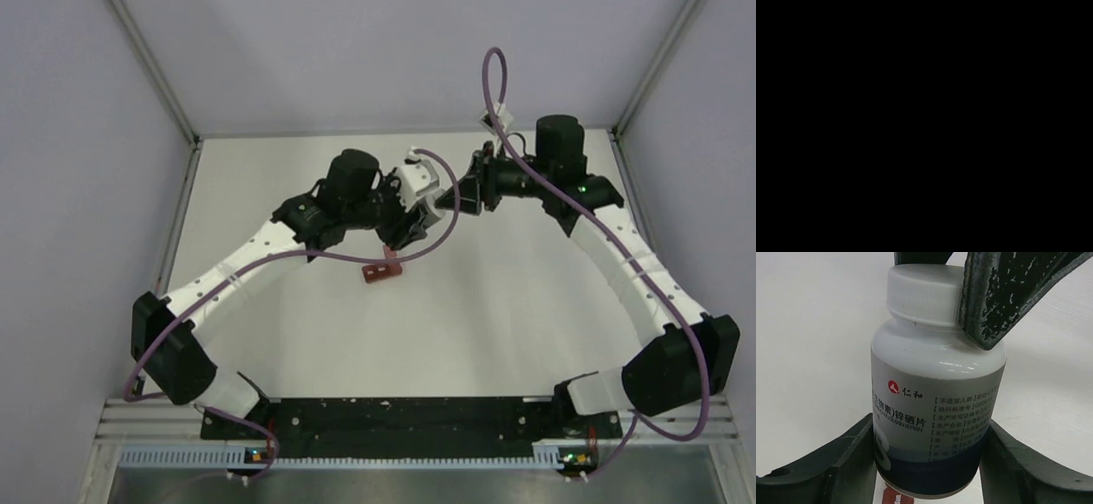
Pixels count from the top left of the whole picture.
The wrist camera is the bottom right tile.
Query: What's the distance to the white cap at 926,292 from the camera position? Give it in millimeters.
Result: Approx. 76mm
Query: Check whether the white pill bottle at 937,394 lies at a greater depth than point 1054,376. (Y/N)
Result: N
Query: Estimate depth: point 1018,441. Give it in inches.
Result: Approx. 4.1in
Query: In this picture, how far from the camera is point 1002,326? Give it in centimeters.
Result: Approx. 7.8cm
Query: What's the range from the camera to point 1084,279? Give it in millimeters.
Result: Approx. 405mm
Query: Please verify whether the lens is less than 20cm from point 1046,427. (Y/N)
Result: N
